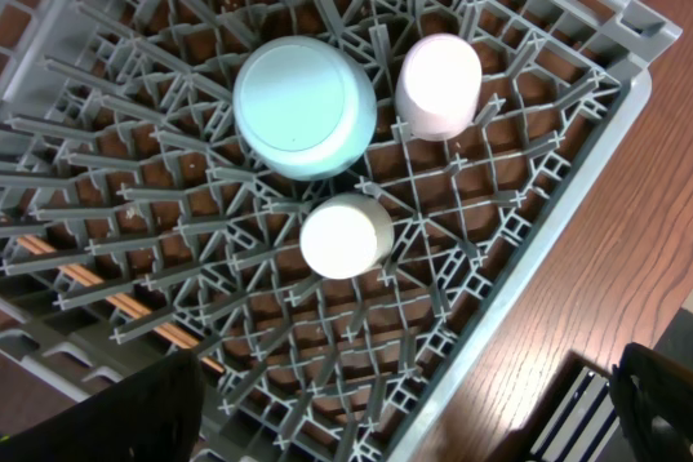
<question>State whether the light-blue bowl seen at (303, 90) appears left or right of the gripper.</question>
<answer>Left.</answer>
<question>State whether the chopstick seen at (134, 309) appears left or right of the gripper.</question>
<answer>Left.</answer>
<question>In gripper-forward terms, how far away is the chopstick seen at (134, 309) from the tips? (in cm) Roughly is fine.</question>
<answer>That'd be 27 cm.</answer>
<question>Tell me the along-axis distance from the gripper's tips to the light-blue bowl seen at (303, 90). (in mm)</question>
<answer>261 mm along the approach axis.</answer>
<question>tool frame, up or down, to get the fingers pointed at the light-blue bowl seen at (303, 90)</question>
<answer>Shift up.</answer>
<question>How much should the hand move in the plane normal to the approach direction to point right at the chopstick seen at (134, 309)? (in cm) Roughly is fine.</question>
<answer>Move the gripper 27 cm left and 17 cm down.</answer>
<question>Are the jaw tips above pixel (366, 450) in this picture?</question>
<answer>Yes.</answer>
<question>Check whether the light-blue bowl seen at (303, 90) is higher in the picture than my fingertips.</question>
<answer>Yes.</answer>
